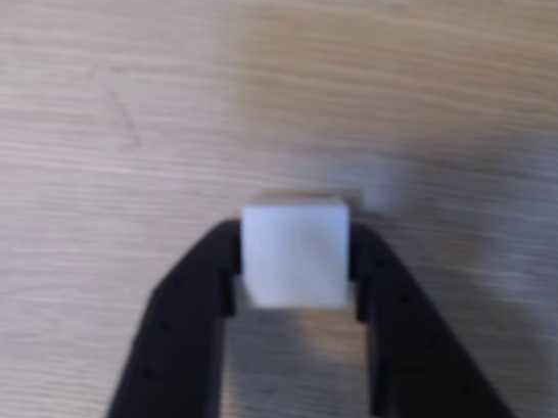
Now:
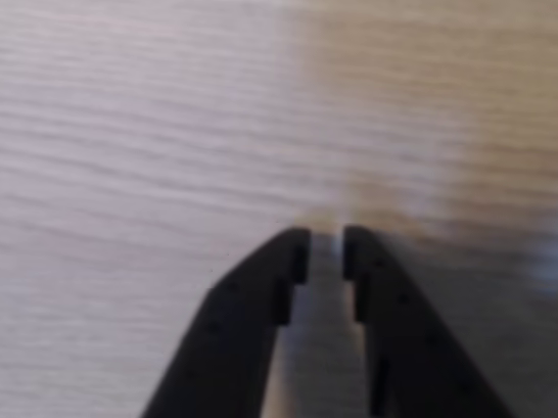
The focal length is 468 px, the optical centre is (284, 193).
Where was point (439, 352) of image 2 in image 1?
on the gripper
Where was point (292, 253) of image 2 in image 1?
on the gripper
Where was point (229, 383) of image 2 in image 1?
on the gripper
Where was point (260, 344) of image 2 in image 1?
on the gripper
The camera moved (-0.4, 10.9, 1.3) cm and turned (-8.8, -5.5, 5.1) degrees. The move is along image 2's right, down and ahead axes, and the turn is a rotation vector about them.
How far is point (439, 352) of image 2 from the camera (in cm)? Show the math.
In image 1: it moves with the camera, so can't triangulate
Depth by eye ~ 7.9 cm
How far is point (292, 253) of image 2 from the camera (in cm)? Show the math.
In image 1: it moves with the camera, so can't triangulate
Depth by eye ~ 10.9 cm
